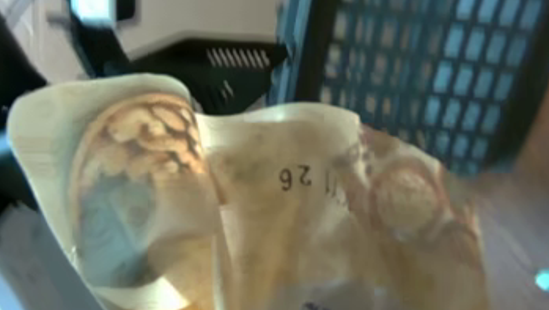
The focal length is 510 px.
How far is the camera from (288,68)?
51.5 centimetres

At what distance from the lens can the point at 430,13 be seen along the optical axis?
51.2cm

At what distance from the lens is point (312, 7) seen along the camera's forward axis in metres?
0.492

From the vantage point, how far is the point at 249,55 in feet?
1.182

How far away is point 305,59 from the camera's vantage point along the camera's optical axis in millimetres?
510

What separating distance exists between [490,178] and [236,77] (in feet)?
1.269

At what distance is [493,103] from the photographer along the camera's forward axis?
22.15 inches

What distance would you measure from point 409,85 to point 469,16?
0.275 feet

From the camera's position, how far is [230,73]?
356 millimetres

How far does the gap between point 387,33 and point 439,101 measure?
0.095 meters

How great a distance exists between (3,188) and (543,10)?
51.7 cm

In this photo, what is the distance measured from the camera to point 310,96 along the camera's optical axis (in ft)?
1.715

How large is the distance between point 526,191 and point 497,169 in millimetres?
66

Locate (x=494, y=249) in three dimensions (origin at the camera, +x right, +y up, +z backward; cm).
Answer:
(24.5, -10.6, -57.6)

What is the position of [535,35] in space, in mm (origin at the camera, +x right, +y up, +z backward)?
(263, 119, -542)

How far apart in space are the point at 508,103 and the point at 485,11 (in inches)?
4.16

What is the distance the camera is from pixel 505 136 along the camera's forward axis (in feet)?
1.913

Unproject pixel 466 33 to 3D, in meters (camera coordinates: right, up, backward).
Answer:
(0.188, 0.118, -0.526)
